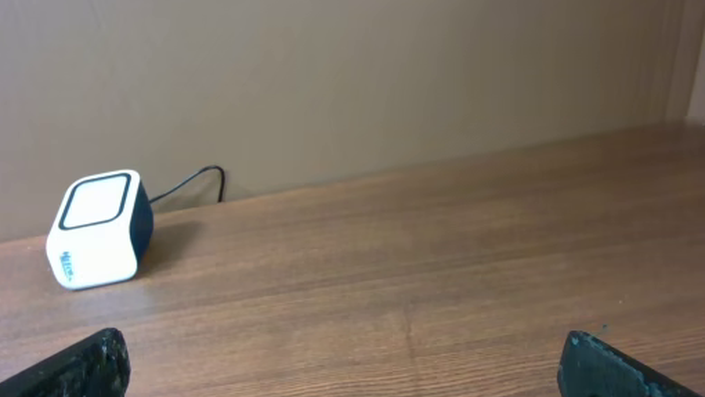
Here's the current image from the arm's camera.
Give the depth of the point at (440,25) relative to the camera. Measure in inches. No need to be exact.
22

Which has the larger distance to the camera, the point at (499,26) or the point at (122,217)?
point at (499,26)

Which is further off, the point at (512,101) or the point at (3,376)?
point at (512,101)

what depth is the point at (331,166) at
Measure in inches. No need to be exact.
25

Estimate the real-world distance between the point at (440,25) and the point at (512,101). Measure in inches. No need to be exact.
6

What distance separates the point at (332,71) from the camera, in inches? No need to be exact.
23

